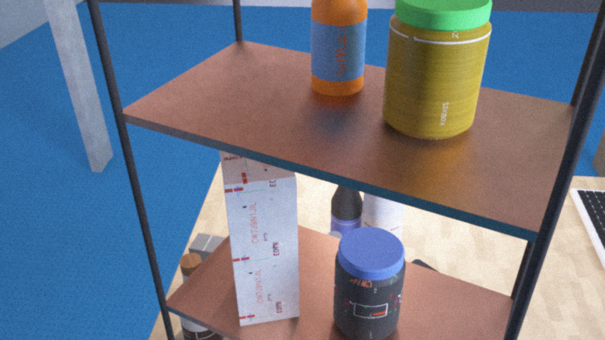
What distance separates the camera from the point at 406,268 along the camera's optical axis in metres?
0.674

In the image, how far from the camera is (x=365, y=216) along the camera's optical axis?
95.9cm

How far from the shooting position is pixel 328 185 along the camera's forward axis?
4.176ft

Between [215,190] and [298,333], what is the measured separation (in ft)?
2.324

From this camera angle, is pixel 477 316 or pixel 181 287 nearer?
pixel 477 316

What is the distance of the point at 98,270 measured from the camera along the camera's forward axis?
7.339 ft

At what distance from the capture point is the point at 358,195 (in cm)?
97.6

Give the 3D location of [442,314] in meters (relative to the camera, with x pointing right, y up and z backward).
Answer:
(0.162, -0.166, -0.614)

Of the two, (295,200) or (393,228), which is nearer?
(295,200)

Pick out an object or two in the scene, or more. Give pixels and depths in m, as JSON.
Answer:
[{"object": "jar", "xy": [435, 65], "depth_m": 0.397}, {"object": "box", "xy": [262, 238], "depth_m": 0.535}]

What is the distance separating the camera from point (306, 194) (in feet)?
4.078

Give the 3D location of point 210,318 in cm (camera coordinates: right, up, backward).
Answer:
(-10.6, -17.0, -61.2)

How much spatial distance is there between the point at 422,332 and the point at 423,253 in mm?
498

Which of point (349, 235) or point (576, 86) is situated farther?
point (349, 235)

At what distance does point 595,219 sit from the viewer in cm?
113.3

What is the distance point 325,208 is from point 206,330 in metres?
0.483

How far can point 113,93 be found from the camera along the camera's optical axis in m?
0.469

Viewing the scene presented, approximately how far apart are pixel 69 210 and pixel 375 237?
235.0 centimetres
